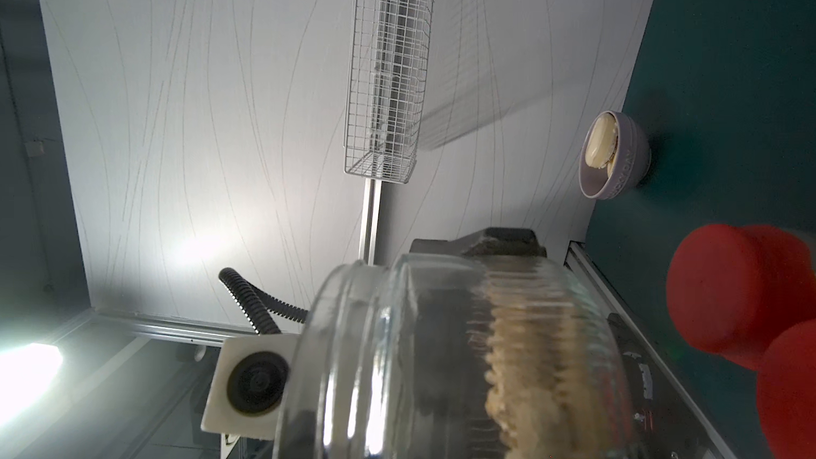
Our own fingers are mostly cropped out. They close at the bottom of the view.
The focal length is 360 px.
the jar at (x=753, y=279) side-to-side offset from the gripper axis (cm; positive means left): -13.8
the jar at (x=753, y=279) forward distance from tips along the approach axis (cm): 7.9
